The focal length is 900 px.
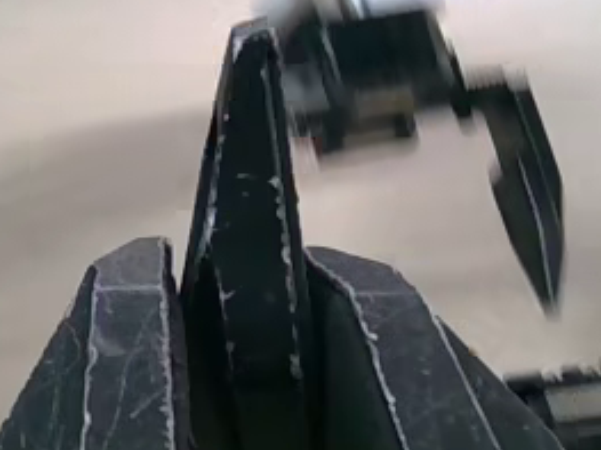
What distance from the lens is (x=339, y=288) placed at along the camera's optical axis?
82 mm

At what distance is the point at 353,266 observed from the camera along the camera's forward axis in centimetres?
8.6

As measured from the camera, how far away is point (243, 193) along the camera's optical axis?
81 mm

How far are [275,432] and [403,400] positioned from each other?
0.016m

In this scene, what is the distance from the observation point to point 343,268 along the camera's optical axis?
0.086 meters

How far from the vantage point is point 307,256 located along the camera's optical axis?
0.090m

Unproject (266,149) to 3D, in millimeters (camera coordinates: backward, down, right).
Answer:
(-82, -7, -3)

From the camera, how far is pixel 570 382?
234 mm

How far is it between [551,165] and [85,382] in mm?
239

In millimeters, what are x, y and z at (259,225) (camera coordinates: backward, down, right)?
(-81, 0, -4)

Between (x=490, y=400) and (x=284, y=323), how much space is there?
19 mm

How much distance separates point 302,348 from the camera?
3.15 inches

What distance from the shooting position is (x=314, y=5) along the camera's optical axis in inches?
10.52

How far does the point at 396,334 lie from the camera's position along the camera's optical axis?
75mm

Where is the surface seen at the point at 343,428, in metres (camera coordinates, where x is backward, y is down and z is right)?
(-0.075, 0.016, 0.003)
